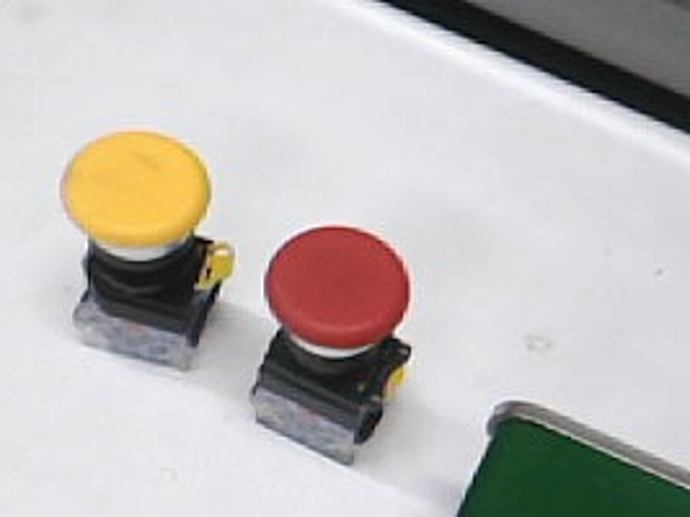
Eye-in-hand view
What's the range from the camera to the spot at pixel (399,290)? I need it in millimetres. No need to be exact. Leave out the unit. 335
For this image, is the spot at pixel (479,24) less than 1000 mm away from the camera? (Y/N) Y
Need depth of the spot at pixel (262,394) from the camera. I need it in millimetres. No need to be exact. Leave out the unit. 375
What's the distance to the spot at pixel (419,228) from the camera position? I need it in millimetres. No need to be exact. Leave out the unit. 438
